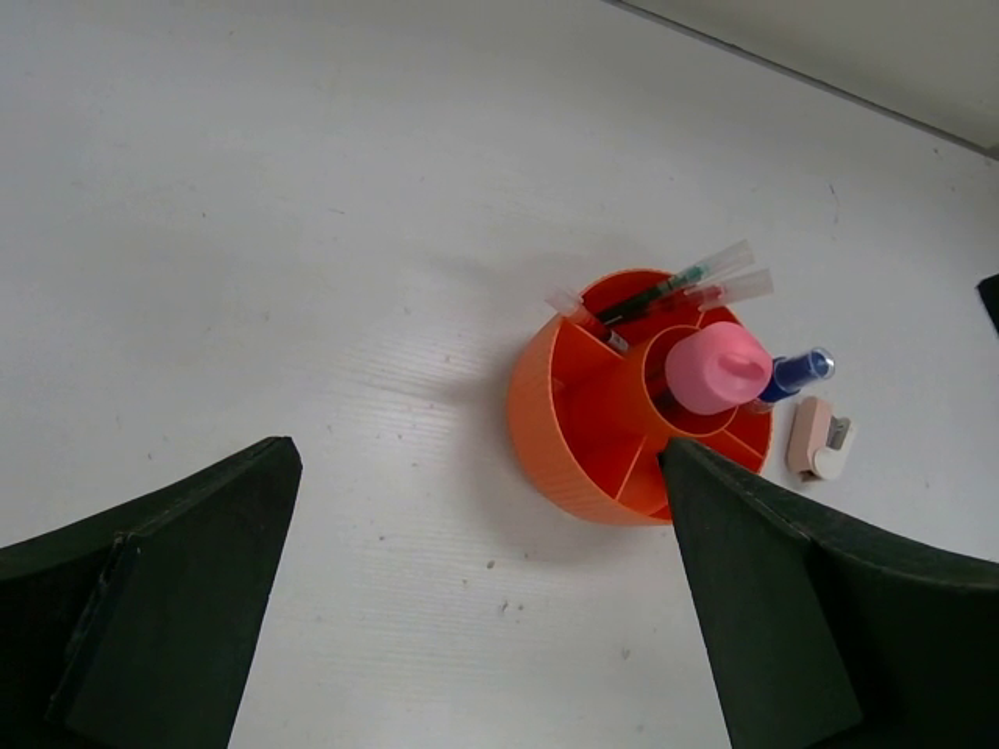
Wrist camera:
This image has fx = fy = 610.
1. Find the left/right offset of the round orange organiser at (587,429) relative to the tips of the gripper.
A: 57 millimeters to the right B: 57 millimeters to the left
A
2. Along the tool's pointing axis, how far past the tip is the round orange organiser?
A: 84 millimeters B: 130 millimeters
B
